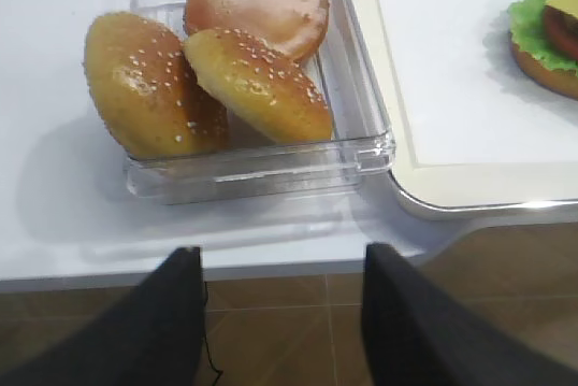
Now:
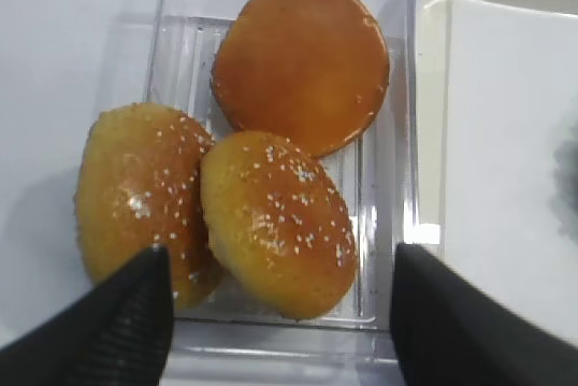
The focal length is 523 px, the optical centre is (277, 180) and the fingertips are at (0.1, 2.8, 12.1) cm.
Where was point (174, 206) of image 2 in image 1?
[165, 65]
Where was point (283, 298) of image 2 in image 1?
[268, 114]
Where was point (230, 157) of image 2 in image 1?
[205, 31]
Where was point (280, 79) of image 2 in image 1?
[239, 12]
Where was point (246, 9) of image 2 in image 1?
out of view
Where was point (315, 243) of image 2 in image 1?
[287, 78]
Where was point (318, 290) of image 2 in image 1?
[297, 114]
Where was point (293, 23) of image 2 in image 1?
out of view
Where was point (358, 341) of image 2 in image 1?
[350, 198]
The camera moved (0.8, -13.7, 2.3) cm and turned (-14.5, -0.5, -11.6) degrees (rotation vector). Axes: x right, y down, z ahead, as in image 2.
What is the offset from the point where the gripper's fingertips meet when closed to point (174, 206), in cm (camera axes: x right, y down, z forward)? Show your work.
In image 1: (165, 65)
Lens distortion: small
With the camera's turn undone = (165, 65) rotated by (14.5, 0.5, 11.6) degrees = (201, -107)
Parallax in y = -107 - 206 = -313 px
Pixels from centre = -107 - 180 = -287 px
Depth = (focal length × move down - pixels from centre × move ahead) / parallax = (523 × (-13.7) - (-287) × 2.3) / (-313) = (-7165.1 - (-660.1)) / (-313) = -6505 / (-313) = 20.8 cm
Right of the camera = (x - centre x) × depth / focal length = (174 - 277) × 20.8 / 523 = -4.1 cm
Down from the camera = (y - centre y) × depth / focal length = (206 - 180) × 20.8 / 523 = 1.0 cm
Offset = (right, down, depth) - fingertips = (-4.1, 1.0, 20.8) - (0.1, 2.8, 12.1) = (-4.2, -1.8, 8.7) cm
If I closed now, would that point be between the fingertips? no
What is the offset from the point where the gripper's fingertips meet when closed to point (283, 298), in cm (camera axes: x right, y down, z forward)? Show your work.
In image 1: (268, 114)
Lens distortion: small
With the camera's turn undone = (268, 114) rotated by (14.5, 0.5, 11.6) degrees = (300, -27)
Parallax in y = -27 - 298 = -325 px
Pixels from centre = -27 - 180 = -207 px
Depth = (focal length × move down - pixels from centre × move ahead) / parallax = (523 × (-13.7) - (-207) × 2.3) / (-325) = (-7165.1 - (-476.1)) / (-325) = -6689 / (-325) = 20.6 cm
Right of the camera = (x - centre x) × depth / focal length = (283 - 277) × 20.6 / 523 = 0.2 cm
Down from the camera = (y - centre y) × depth / focal length = (298 - 180) × 20.6 / 523 = 4.6 cm
Offset = (right, down, depth) - fingertips = (0.2, 4.6, 20.6) - (0.1, 2.8, 12.1) = (0.1, 1.8, 8.5) cm
If I closed now, would that point be between the fingertips? no
